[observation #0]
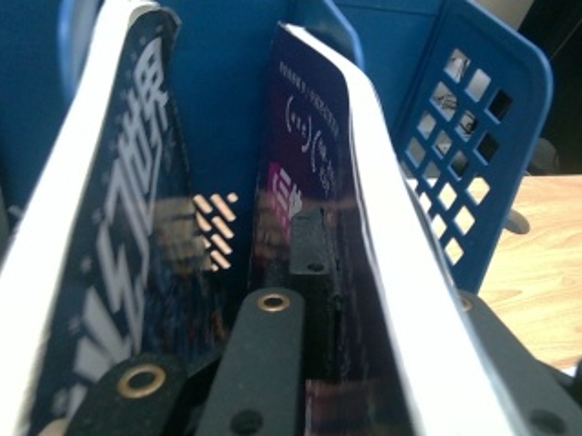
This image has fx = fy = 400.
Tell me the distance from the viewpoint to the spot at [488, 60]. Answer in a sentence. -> It's 17.8 cm away.
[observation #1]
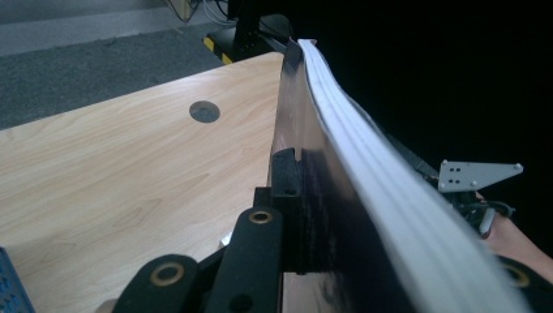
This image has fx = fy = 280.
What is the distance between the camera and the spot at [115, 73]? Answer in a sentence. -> It's 124.2 cm away.
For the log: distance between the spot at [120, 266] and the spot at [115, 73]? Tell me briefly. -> Close to 118.6 cm.
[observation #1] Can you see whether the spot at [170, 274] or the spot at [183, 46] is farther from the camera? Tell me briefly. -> Looks like the spot at [183, 46].
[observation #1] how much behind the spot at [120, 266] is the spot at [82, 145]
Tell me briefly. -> About 6.7 cm.
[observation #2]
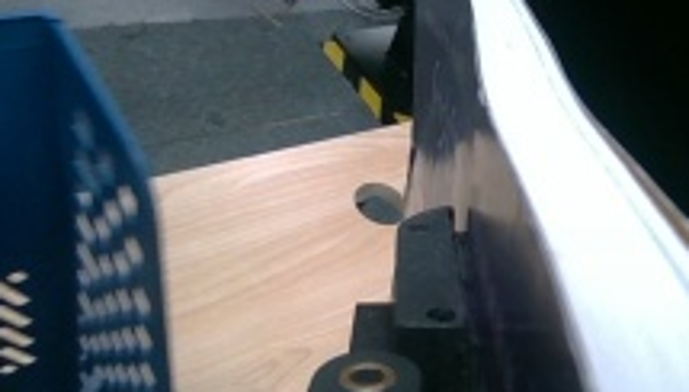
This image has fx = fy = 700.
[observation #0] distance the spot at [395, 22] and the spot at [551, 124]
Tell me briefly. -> About 164.4 cm, straight-line.
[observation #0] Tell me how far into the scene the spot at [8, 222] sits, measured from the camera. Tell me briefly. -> About 22.1 cm.
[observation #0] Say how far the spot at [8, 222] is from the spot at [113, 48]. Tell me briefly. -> Around 16.8 cm.
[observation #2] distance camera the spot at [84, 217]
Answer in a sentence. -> Its depth is about 28.4 cm.
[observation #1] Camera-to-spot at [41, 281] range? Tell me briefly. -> Roughly 28.1 cm from the viewpoint.
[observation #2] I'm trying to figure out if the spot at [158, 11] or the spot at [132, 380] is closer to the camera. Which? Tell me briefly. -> The spot at [132, 380].
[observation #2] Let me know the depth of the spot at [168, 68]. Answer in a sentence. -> The spot at [168, 68] sits about 159.4 cm away.
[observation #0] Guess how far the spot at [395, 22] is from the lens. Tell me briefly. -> Somewhere near 20.1 cm.
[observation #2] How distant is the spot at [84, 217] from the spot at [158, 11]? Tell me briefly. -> Somewhere around 154.6 cm.
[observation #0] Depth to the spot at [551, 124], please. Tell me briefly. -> 150.4 cm or so.
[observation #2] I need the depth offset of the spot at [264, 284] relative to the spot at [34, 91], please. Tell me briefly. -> Something like 26.9 cm.
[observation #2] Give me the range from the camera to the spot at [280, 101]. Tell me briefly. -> About 161.9 cm from the camera.
